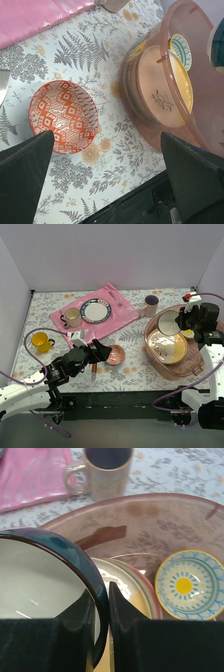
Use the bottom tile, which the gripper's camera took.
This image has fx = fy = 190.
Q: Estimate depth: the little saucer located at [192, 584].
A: 36.5 cm
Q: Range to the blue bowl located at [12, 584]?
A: 14.4 cm
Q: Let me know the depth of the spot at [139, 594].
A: 29.3 cm
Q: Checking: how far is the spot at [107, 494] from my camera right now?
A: 38.1 cm
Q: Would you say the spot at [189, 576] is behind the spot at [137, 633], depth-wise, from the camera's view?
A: Yes
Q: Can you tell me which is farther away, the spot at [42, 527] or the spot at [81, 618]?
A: The spot at [42, 527]
